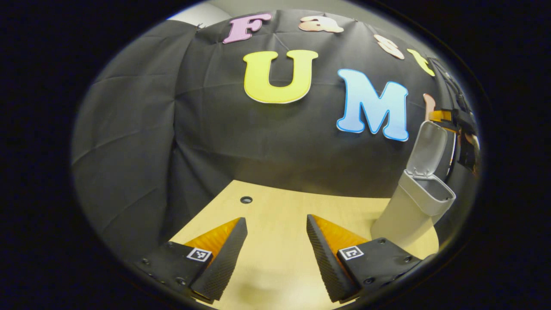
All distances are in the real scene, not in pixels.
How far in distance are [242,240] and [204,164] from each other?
2.477 feet

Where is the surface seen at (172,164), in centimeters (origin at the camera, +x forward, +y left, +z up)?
(73.5, 69.6, -4.3)

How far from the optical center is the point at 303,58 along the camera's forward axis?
1.442 feet

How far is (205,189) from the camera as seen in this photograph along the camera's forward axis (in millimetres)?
825

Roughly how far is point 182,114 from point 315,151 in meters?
0.81

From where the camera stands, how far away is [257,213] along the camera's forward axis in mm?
527

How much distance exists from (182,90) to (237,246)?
96.7 cm

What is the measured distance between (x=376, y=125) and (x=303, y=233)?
567 mm

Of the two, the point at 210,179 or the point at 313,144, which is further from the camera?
the point at 210,179

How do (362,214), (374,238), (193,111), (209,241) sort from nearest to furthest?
1. (209,241)
2. (374,238)
3. (362,214)
4. (193,111)

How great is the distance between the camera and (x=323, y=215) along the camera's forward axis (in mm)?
522

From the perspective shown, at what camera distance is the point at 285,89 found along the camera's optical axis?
1.676ft

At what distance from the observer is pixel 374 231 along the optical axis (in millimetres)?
371

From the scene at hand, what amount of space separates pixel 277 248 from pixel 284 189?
36.5 centimetres

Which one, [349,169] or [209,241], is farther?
[349,169]

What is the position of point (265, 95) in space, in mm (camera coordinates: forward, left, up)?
(541, 46, 312)

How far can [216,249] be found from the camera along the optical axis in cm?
7.5

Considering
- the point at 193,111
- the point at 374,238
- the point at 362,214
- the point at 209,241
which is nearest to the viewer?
the point at 209,241

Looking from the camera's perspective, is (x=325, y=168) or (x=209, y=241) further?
(x=325, y=168)

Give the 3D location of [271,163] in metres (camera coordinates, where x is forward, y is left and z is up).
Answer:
(0.646, 0.019, -0.023)

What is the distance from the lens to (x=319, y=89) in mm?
478

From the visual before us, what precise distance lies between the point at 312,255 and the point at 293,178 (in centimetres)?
40.5

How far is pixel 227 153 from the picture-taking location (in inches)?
27.05
